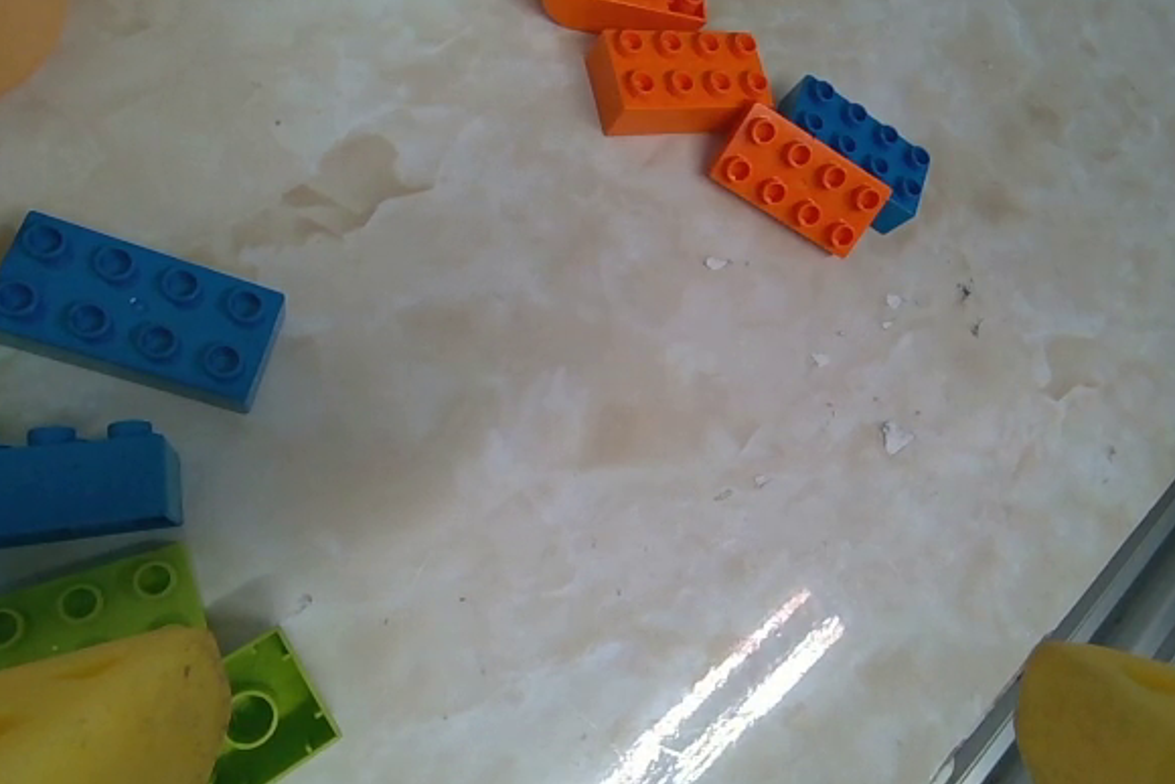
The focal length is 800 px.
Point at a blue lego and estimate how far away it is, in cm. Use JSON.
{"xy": [77, 296], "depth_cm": 19.7}
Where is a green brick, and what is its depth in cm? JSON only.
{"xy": [280, 724], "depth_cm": 19.2}
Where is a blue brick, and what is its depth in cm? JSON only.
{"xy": [55, 489], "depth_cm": 17.6}
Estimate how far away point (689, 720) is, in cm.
25.0
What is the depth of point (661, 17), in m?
0.29
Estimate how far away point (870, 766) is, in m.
0.27
